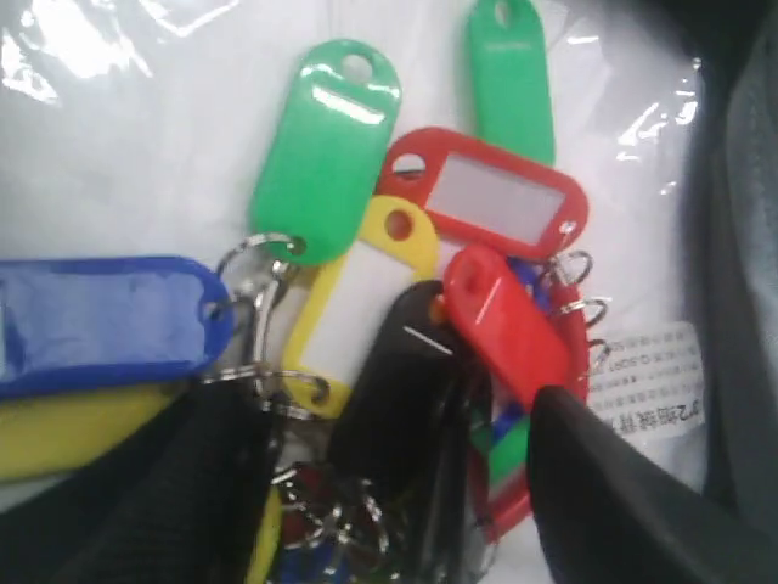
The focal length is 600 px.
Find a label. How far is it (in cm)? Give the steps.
Location: (647, 392)
Edges: (637, 332), (654, 438)
Apparent size = √((654 - 637)² + (438 - 332)²) = 107 px
Actual size ≈ 2.6 cm
Depth = focal length × actual size / apparent size = 600 × 2.6 / 107 = 14.6 cm
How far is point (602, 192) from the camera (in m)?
0.152
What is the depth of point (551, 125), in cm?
13.9
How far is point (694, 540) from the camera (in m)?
0.070
